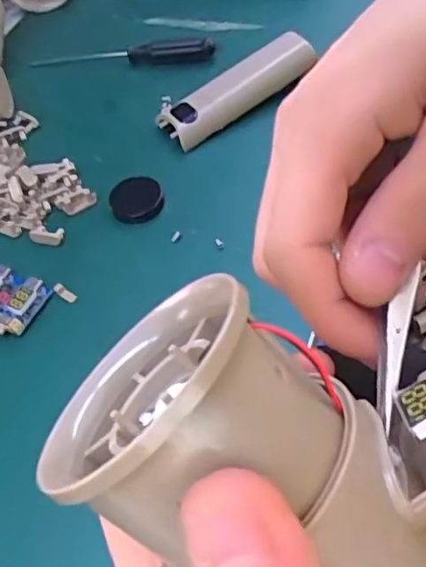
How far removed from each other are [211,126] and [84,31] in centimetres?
16.0

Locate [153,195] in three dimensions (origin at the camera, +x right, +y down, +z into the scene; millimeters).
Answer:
(-33, -49, 337)

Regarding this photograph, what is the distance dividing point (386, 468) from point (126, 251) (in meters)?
0.216

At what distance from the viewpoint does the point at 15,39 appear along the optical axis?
1.492ft

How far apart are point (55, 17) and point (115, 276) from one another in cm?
27.0

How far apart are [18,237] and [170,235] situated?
0.087 metres

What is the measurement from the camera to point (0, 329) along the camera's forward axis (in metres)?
0.295

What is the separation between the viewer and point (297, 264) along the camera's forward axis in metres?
0.154

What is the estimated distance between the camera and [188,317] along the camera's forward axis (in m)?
0.149

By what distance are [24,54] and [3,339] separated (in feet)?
0.802

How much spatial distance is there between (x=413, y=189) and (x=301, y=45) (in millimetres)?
255

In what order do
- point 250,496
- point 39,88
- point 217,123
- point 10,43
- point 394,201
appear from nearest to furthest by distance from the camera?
point 250,496 < point 394,201 < point 217,123 < point 39,88 < point 10,43

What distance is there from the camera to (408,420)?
13.1 centimetres

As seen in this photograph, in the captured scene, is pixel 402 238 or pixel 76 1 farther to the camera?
pixel 76 1

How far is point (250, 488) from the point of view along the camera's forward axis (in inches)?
4.14

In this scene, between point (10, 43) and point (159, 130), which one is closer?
point (159, 130)

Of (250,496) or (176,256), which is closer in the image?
(250,496)

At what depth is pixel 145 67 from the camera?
414 mm

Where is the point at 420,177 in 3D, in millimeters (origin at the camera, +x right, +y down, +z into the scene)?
(53, -27, 150)

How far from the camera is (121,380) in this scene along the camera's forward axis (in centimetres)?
15.1

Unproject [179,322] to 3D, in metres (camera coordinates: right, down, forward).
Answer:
(-0.008, 0.010, 0.150)

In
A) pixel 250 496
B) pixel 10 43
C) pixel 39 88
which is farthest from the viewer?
pixel 10 43

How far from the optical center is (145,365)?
153 mm
